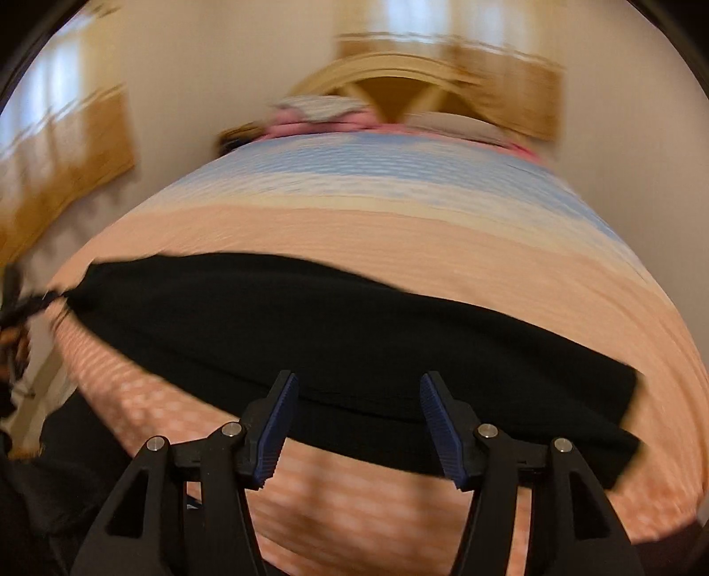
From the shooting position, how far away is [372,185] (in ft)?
1.798

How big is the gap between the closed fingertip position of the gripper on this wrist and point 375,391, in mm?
63

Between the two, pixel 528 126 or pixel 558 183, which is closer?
pixel 558 183

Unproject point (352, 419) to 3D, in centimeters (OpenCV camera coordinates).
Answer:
(-0.4, 8.0, 17.8)

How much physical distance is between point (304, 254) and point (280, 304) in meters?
0.100

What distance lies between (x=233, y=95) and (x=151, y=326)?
2.237 meters

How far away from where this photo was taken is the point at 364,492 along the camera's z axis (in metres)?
0.150

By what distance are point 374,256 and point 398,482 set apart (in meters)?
0.236

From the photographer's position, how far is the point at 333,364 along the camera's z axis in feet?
0.667

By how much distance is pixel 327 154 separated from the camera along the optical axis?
0.807 m

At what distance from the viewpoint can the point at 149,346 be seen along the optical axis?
9.22 inches

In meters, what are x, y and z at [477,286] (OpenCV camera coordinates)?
(0.123, -0.018, 0.262)

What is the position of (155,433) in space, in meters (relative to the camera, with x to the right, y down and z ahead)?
(-0.181, 0.116, 0.172)

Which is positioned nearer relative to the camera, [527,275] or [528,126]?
[527,275]

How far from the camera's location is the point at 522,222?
0.436 m

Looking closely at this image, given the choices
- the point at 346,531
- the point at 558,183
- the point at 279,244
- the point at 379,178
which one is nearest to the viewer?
the point at 346,531

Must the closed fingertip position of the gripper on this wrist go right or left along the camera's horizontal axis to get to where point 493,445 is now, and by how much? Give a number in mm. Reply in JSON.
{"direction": "right", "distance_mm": 36}

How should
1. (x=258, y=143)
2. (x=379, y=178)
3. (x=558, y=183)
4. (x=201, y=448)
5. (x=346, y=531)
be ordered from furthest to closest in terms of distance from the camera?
(x=258, y=143) > (x=558, y=183) > (x=379, y=178) > (x=346, y=531) > (x=201, y=448)

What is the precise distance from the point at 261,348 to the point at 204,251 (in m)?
0.262

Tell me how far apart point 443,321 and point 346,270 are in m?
0.120

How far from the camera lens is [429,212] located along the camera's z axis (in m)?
0.446

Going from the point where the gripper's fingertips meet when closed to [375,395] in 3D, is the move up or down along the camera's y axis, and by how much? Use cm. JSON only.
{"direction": "down", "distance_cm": 2.8}

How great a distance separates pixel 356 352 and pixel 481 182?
621 mm

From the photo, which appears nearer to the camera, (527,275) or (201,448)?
(201,448)

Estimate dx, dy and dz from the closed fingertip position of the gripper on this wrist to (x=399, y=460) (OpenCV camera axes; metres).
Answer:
(0.026, 0.068, 0.029)

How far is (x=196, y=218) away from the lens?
48.1cm

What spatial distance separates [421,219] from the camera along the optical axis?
417 millimetres
